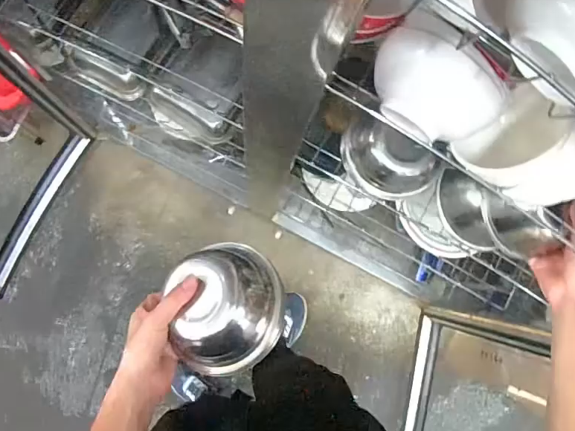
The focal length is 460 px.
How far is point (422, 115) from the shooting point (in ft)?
1.178

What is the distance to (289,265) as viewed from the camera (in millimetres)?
1519

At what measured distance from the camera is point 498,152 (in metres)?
0.428

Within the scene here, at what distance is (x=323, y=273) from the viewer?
1.463 meters

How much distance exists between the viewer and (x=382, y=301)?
55.87 inches

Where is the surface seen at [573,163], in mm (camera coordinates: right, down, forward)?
(238, -53, 334)

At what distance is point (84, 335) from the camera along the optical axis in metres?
1.337

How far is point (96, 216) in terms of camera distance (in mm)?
1401

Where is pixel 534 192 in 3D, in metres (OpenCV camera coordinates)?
(0.214, -0.026, 0.360)

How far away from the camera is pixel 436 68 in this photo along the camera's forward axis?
33.3cm

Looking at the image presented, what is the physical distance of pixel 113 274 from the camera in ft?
4.548
